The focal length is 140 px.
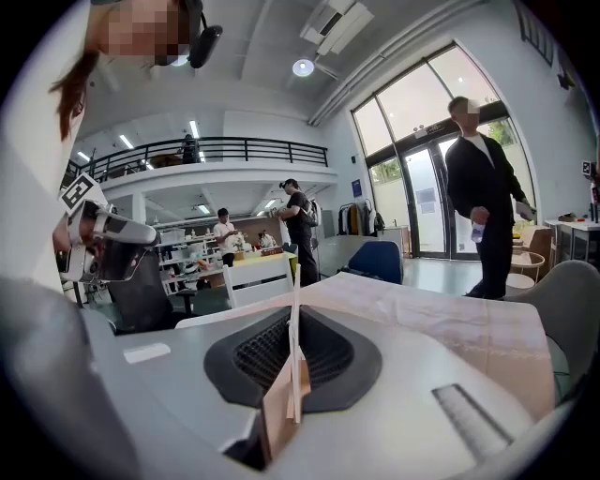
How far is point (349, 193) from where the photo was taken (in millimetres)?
3954

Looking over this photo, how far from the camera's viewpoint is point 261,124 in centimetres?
359.4

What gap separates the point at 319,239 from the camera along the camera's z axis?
176.27 inches

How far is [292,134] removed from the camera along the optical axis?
398.4 cm

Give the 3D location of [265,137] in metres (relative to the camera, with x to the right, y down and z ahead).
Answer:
(-1.006, -2.966, 3.631)

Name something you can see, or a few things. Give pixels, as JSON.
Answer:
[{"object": "thin white card", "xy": [295, 314]}, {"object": "holder", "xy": [279, 420]}]

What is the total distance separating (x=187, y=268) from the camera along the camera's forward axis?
271.0 cm

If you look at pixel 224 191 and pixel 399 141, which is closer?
pixel 399 141

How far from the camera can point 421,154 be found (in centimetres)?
225.6

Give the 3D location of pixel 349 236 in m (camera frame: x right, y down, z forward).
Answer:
(1.101, -0.013, 3.053)

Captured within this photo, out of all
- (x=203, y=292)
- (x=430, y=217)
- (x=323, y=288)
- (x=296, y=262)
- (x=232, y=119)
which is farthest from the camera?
(x=232, y=119)

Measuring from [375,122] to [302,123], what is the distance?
96.95 inches

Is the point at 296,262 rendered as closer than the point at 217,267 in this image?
Yes

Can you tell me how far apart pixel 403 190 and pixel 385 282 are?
3.437 metres

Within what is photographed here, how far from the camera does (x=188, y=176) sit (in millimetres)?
2529

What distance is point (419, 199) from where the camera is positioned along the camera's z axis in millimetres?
2552

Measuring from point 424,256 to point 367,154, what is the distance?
309.3 centimetres

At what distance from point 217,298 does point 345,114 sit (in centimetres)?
584.5
